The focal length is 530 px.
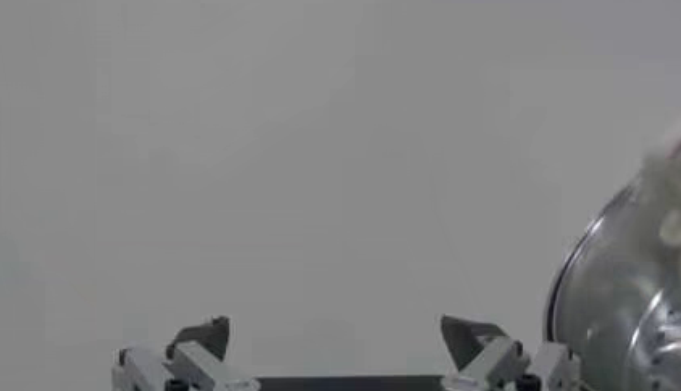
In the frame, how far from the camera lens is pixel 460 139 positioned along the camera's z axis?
0.638 metres

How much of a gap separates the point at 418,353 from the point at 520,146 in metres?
0.275

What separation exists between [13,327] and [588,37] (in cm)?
79.1

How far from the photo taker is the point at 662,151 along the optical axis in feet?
1.309

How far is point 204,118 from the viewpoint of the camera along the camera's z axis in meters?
0.641

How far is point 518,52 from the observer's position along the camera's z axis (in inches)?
24.73

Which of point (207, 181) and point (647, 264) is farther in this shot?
point (207, 181)

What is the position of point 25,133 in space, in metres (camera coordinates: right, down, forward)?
(-0.394, -0.077, 0.635)

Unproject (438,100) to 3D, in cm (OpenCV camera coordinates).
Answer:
(11.4, -11.1, 63.7)

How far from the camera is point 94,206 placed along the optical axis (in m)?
0.650

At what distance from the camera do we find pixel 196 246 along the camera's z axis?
2.141 feet

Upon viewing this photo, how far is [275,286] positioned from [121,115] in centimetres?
28.3

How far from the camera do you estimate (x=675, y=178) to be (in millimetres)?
389

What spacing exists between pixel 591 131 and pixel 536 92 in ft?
0.253

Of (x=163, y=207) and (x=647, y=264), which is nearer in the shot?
(x=647, y=264)

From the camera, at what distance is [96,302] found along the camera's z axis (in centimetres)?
65.6

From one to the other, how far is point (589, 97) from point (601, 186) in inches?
4.07

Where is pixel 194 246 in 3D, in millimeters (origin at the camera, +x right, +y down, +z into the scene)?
(-184, 64, 653)

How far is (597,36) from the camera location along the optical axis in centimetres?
62.4

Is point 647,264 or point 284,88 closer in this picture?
point 647,264

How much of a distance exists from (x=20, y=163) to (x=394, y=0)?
50.2 cm
